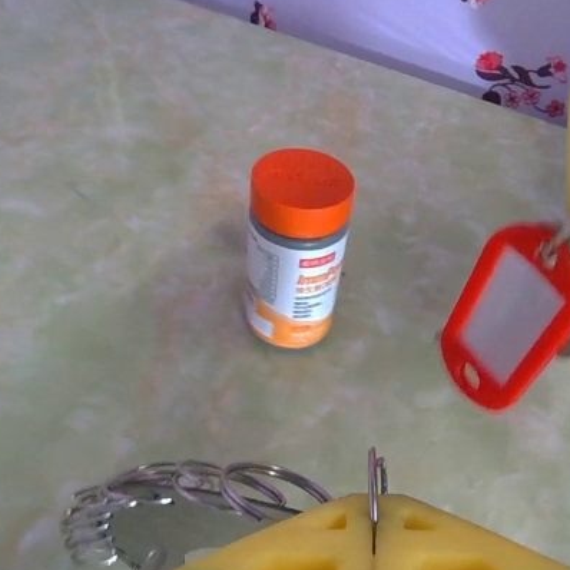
- After turning the picture upside down, would the orange-capped pill bottle at 302,191 end up nearer the top edge than the red tag at 522,305?
A: no B: yes
- A: no
- Starting at the camera, which would the arm touch after the longer straight move, the orange-capped pill bottle at 302,191 or the red tag at 522,305?
A: the orange-capped pill bottle B: the red tag
- A: the orange-capped pill bottle
- Looking through the camera, which side of the red tag at 522,305 does the orange-capped pill bottle at 302,191 not sit on, right or left?
A: left B: right
- B: right
- Which way, left or right in the camera's view, would the orange-capped pill bottle at 302,191 move if kicked on the side turned away from the red tag at 522,305?
A: left B: right
- B: right
- If an editor dragged the two together until they overlapped, respecting occlusion by depth, which of the red tag at 522,305 or the orange-capped pill bottle at 302,191 would get covered?
A: the red tag B: the orange-capped pill bottle
- B: the orange-capped pill bottle
